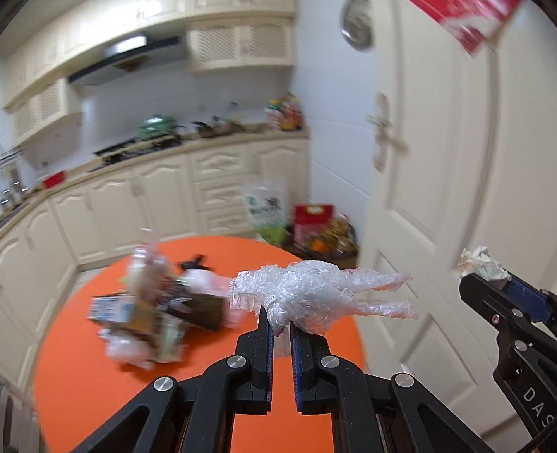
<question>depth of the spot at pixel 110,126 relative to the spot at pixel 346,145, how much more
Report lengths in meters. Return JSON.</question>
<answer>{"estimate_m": 0.46}</answer>
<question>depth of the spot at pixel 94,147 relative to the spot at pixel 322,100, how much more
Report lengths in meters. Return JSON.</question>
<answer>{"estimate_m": 0.34}</answer>
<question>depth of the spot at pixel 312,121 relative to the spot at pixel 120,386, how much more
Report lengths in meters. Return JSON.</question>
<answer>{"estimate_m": 1.31}</answer>
